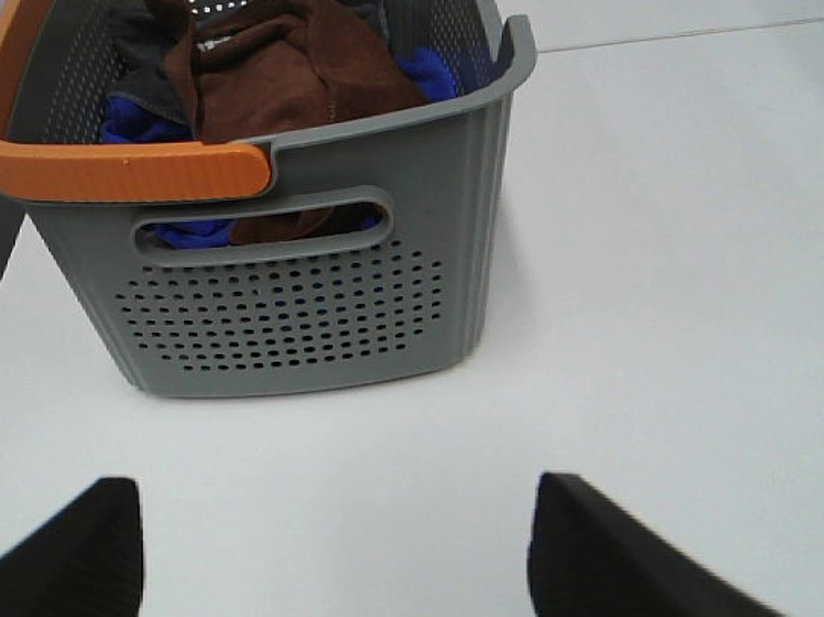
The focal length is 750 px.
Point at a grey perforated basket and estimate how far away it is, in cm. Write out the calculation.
Pixel: (383, 303)
Edge pixels: (111, 353), (507, 134)
Apparent size = √((507 − 111)² + (353 − 134)²) = 453 px
Actual size ≈ 24.6 cm
Distance = focal length × actual size ÷ apparent size = 750 × 24.6 ÷ 453 = 40.7 cm
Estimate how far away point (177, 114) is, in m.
0.526
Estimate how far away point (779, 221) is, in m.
0.519
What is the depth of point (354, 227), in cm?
39.1
